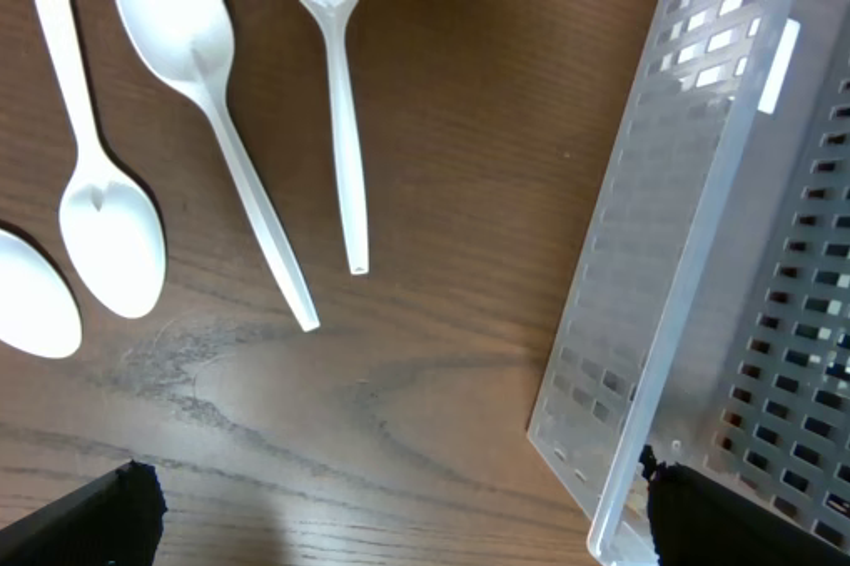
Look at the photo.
> tcp to the white container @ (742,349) along the approach axis, how far
Use cm. Leave out the unit.
17.8
> Is the white container right of the gripper or left of it?
right
